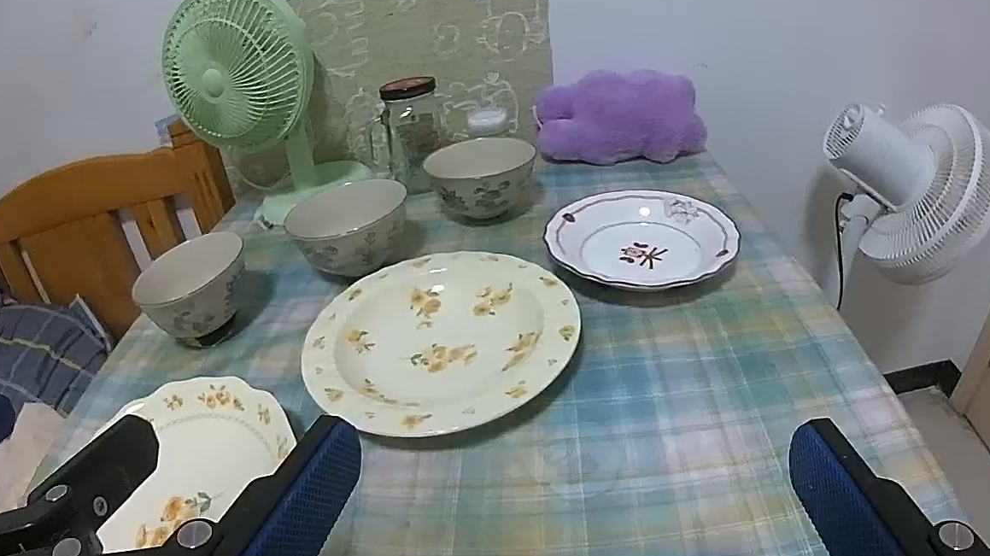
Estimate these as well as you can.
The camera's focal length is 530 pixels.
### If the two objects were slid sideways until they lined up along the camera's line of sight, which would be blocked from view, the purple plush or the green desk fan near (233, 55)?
The purple plush

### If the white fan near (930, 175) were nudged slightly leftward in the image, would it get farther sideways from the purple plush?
No

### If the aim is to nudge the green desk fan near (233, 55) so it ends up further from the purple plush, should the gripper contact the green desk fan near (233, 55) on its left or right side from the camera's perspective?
Right

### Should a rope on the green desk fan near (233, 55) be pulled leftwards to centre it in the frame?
No

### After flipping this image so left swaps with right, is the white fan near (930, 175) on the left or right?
Left

